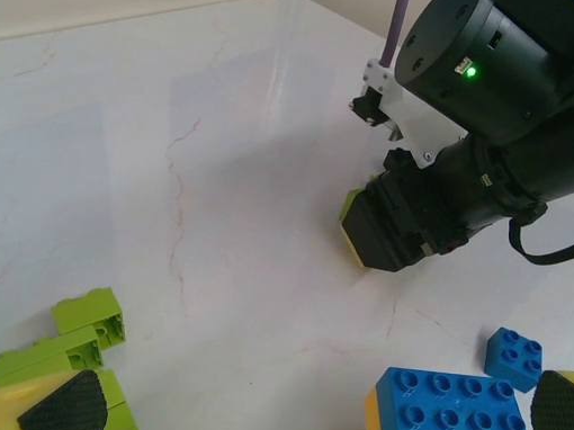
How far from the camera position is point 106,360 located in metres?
0.256

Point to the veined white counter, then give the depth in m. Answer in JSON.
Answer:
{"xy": [176, 128], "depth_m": 0.428}

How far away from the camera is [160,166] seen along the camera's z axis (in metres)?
0.385

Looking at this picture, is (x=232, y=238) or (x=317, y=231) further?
(x=317, y=231)

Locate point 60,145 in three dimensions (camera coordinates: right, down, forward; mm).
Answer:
(-189, -57, 379)

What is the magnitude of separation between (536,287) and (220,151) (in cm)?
30.7

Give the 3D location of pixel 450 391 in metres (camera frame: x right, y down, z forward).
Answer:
(0.074, 0.080, 0.194)

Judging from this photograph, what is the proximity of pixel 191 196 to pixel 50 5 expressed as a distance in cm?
34.7

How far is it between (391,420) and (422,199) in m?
0.140

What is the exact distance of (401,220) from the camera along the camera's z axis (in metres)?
0.279

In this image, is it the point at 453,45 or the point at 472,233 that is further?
the point at 472,233

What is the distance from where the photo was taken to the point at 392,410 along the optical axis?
0.187m

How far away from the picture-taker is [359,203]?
30.3 cm

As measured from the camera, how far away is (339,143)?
0.466m

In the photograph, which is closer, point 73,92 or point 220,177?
point 220,177

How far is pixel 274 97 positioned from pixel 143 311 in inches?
12.02

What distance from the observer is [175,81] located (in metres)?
0.486

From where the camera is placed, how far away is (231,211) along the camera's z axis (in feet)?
1.191
